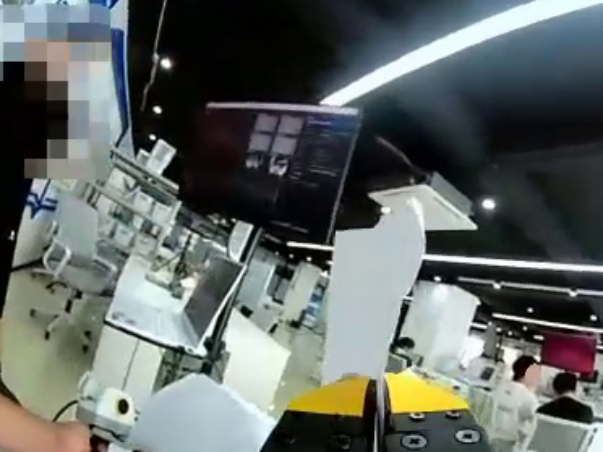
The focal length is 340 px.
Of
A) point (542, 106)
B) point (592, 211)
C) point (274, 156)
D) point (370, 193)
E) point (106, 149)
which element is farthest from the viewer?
point (106, 149)

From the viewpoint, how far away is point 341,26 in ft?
7.242

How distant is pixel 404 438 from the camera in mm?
69

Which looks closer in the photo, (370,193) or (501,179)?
(501,179)

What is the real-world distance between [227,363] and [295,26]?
2480mm

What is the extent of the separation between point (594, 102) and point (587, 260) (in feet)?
8.139

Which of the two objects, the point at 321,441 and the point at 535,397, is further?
the point at 535,397

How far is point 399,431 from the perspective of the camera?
0.072 metres

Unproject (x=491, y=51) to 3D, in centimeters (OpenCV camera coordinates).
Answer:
(118.5, -116.8, 176.4)

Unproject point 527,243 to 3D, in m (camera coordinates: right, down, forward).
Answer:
(2.737, 0.231, 3.517)

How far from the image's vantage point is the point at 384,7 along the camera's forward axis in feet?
6.220

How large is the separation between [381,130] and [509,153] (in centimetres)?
121.3

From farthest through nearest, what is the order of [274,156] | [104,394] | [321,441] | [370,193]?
[370,193] > [274,156] > [104,394] > [321,441]

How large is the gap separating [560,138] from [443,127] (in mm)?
1008

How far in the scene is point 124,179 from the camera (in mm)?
4896

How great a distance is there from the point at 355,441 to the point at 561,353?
10.395 feet

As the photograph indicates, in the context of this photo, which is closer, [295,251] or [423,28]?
[423,28]

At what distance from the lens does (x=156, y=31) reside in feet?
9.602

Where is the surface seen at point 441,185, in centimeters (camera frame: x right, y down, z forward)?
(132.4, -39.1, 304.5)

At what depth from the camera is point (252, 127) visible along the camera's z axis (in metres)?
0.967

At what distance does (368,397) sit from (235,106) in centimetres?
104.7

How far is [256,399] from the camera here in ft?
6.611

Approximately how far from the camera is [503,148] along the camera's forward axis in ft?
8.112
